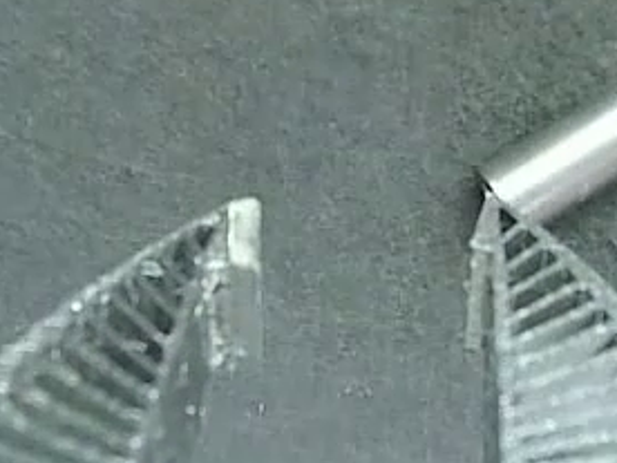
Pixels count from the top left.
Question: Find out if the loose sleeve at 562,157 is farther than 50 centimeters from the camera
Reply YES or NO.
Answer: NO.

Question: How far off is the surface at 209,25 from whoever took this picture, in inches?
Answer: 8.1 inches.

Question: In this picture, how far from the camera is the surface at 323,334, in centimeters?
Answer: 22.3 centimeters.

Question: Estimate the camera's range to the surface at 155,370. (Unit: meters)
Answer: 0.105 meters.

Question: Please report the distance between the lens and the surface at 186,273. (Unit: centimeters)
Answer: 12.1 centimeters.

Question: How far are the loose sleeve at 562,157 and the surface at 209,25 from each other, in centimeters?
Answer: 7.7 centimeters.

